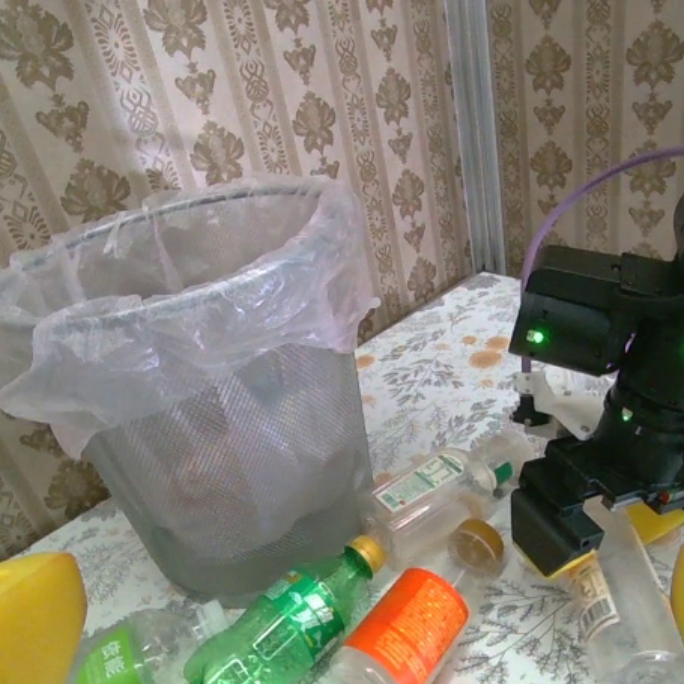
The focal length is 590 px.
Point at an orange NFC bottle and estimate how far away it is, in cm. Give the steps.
Position in the image: (391, 657)
Edges: (388, 591), (456, 638)
Apparent size = sqrt((456 - 388)^2 + (638 - 591)^2) = 83 px
True size: about 5.3 cm
Distance = focal length * true size / apparent size = 590 * 5.3 / 83 = 37.7 cm
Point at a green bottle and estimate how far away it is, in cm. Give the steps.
Position in the image: (241, 672)
Edges: (265, 593), (320, 657)
Apparent size = sqrt((320 - 265)^2 + (657 - 593)^2) = 84 px
True size: about 5.7 cm
Distance = focal length * true size / apparent size = 590 * 5.7 / 84 = 40.0 cm
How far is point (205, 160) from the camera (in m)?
0.633
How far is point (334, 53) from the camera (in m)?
0.710
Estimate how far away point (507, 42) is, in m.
0.810
